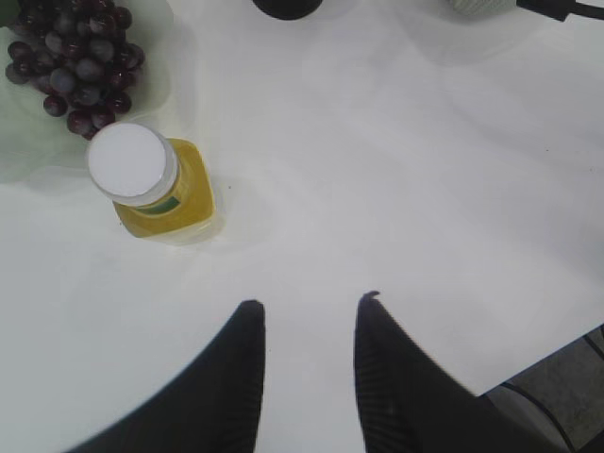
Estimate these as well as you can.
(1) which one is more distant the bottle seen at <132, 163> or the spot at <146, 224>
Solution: spot at <146, 224>
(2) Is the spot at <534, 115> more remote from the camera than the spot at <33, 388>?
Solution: yes
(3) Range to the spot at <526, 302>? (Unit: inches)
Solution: 17.5
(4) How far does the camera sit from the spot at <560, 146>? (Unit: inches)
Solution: 18.4
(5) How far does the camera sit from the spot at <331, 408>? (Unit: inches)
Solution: 16.5
